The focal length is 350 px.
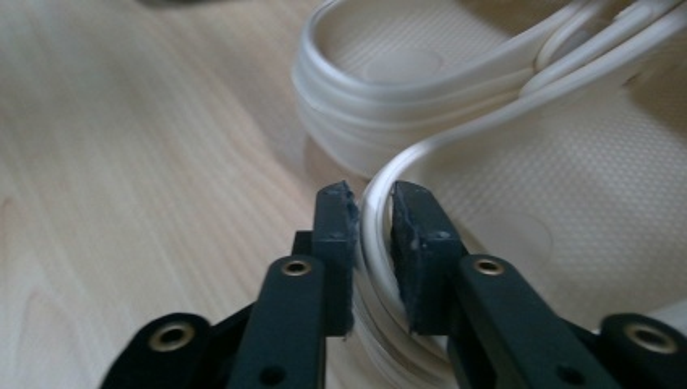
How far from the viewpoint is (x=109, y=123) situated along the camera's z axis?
8.04 inches

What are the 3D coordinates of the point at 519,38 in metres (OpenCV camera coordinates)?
(0.067, -0.059, 0.132)

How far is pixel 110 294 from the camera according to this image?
0.153 meters

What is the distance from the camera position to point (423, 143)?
12.7 centimetres

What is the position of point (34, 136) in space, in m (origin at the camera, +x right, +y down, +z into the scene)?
(-0.175, -0.033, 0.199)

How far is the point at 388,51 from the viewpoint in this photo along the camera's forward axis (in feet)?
0.544

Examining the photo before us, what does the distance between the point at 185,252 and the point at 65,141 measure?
4.20 inches

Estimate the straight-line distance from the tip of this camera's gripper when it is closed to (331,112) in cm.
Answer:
4.9

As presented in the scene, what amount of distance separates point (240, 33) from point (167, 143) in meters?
0.103

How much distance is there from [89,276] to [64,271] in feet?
0.042

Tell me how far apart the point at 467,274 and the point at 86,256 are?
171 mm

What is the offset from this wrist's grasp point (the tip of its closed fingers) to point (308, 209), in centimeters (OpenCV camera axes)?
(-2.6, 0.1, 6.2)

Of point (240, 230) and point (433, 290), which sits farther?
point (240, 230)

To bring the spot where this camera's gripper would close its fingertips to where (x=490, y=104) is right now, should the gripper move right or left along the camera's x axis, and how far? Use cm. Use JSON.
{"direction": "right", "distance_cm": 4.5}

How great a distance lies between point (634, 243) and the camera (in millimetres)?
146

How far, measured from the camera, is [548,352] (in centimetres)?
5.1

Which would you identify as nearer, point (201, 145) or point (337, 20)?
point (337, 20)

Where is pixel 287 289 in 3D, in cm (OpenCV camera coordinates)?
(-1.0, 1.8, 6.6)

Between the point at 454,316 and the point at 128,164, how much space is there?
0.607ft

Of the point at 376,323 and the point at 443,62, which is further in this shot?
the point at 443,62

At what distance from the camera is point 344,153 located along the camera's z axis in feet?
0.489

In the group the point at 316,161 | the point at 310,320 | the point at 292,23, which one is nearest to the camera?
the point at 310,320

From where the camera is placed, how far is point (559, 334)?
5.4cm

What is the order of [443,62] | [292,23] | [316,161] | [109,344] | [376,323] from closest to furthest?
1. [376,323]
2. [109,344]
3. [443,62]
4. [316,161]
5. [292,23]

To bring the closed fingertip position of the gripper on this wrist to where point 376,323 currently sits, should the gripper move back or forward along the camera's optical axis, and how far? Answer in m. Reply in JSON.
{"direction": "back", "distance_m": 0.023}

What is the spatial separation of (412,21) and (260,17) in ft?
0.453

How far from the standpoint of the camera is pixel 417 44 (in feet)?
0.555
